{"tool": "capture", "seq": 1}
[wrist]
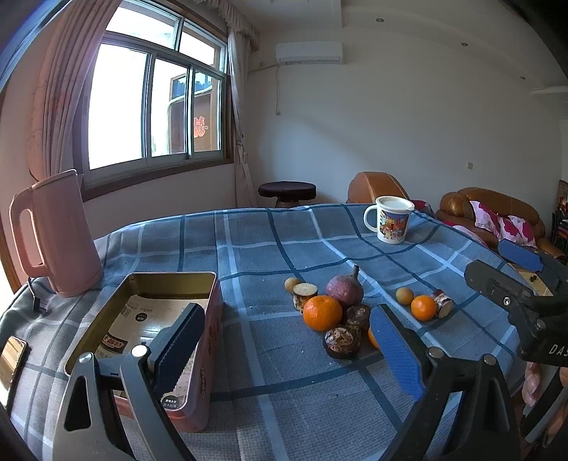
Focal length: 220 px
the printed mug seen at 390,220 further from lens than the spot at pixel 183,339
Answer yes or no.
Yes
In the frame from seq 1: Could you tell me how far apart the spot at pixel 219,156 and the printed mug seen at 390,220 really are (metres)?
Approximately 2.17 m
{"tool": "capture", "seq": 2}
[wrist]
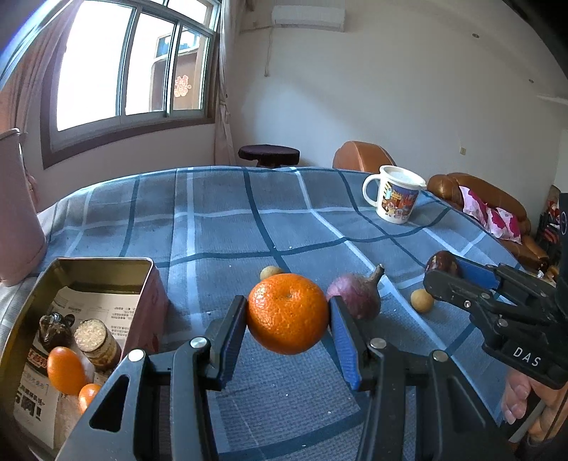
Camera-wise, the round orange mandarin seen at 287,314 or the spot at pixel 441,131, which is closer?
The round orange mandarin seen at 287,314
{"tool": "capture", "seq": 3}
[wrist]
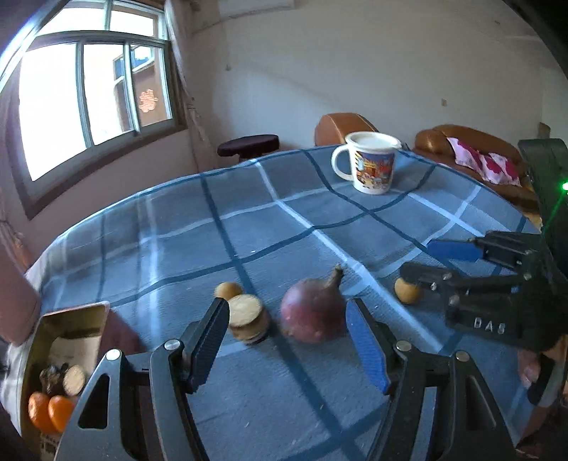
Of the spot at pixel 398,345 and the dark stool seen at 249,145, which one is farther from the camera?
The dark stool seen at 249,145
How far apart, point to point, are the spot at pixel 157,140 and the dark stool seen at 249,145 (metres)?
Approximately 0.85 m
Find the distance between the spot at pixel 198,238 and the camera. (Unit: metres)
Approximately 0.29 m
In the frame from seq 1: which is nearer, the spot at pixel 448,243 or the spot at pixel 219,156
The spot at pixel 448,243
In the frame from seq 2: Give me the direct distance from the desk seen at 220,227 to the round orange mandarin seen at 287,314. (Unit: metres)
Approximately 0.23 m
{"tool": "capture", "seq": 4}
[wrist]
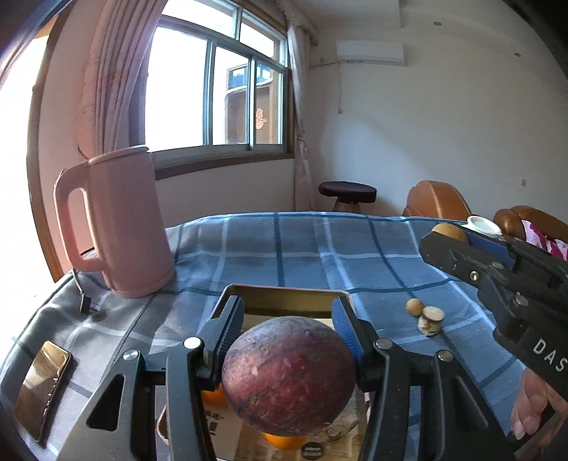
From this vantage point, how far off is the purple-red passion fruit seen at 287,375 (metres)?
Approximately 0.06 m
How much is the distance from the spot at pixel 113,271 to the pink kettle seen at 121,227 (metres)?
Approximately 0.08 m
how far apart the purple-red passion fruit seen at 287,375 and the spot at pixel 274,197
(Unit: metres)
Approximately 2.21 m
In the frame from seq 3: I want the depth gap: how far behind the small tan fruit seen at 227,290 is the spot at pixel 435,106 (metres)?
Approximately 1.57 m
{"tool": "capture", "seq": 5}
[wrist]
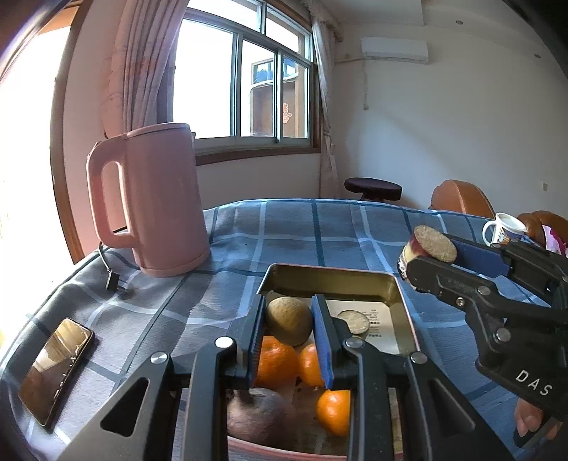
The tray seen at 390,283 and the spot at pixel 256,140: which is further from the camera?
The spot at pixel 256,140
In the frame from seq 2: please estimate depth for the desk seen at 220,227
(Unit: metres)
Approximately 0.30 m
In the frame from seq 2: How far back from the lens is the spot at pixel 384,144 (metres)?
Approximately 2.14 m
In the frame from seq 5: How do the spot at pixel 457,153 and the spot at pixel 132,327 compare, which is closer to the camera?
The spot at pixel 132,327
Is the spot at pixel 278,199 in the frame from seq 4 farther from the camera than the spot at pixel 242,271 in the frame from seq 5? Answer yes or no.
Yes
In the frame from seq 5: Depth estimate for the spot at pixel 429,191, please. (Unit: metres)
Approximately 2.10 m
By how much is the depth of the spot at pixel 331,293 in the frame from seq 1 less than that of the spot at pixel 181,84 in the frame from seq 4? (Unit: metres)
0.70 m
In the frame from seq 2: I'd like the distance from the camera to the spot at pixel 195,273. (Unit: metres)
Approximately 0.22 m
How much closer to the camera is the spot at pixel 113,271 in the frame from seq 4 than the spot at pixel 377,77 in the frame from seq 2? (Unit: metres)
1.47 m
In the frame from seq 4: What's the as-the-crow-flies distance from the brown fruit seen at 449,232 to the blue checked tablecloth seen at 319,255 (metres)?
Approximately 0.31 m
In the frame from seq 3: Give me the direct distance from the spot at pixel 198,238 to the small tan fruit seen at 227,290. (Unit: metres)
Approximately 0.13 m
